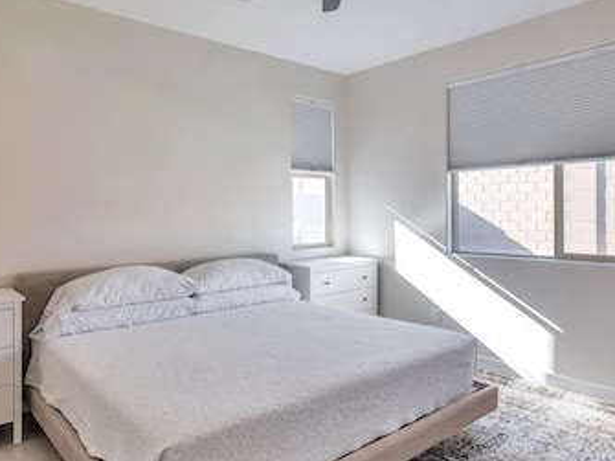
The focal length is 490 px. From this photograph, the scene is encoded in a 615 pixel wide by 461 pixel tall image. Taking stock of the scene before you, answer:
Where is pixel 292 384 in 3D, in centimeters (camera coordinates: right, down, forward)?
(-5, 62, 201)

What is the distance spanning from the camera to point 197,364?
2.27 m

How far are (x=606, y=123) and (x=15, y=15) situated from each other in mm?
3819

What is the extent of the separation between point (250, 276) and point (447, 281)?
166cm

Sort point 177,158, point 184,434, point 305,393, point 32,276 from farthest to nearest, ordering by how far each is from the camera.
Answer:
point 177,158 > point 32,276 > point 305,393 > point 184,434

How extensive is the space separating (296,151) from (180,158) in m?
1.19

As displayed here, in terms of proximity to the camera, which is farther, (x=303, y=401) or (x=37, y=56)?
(x=37, y=56)

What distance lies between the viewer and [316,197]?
4.81m

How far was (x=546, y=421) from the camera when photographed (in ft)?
9.61

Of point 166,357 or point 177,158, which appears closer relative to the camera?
point 166,357

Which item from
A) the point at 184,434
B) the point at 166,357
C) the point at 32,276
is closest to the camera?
the point at 184,434

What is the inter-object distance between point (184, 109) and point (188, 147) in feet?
0.97

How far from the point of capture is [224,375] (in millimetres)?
2132

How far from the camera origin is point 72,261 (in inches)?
129

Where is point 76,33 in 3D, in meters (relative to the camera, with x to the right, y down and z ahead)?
(-1.53, -1.31, 3.25)

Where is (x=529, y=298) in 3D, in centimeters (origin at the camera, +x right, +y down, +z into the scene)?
(164, 49, 355)

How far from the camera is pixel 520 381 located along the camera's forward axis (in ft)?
11.8

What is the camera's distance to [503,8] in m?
3.24

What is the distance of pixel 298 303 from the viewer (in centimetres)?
355

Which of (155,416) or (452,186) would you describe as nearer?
(155,416)

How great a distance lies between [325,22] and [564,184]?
2.09 m

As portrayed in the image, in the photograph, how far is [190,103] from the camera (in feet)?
12.5

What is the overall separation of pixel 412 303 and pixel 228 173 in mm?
1977
